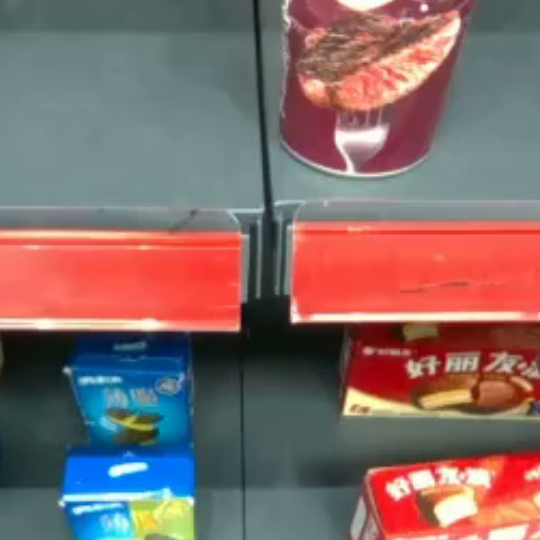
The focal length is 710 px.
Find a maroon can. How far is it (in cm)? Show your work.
Location: (375, 67)
Edges: (285, 76), (450, 76)
Size in pixels = 450 - 285 = 165 px
Real size: about 5.9 cm
Distance from the camera = focal length * real size / size in pixels = 710 * 5.9 / 165 = 25.4 cm
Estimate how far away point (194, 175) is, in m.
0.280
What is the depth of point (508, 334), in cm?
58.3
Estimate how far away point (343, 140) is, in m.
0.263
